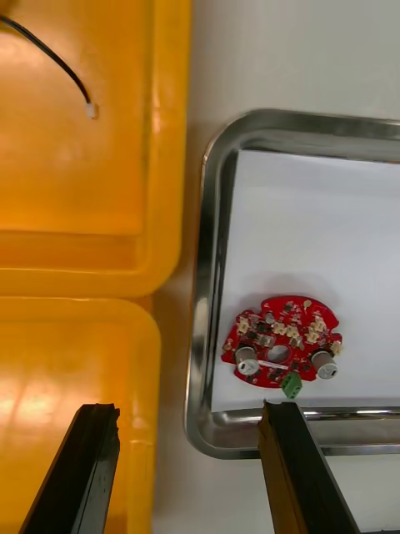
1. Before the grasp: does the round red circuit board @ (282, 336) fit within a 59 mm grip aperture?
no
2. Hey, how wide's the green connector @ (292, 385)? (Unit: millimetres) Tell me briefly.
The real-world width of the green connector @ (292, 385) is close to 18 mm.
